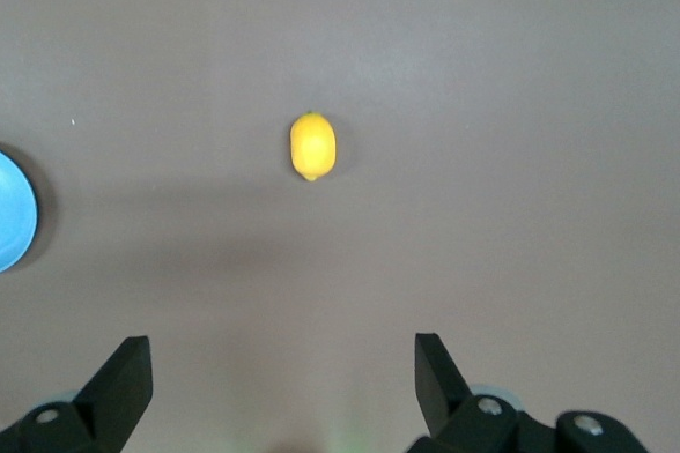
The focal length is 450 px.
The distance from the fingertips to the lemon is 43.5 centimetres.
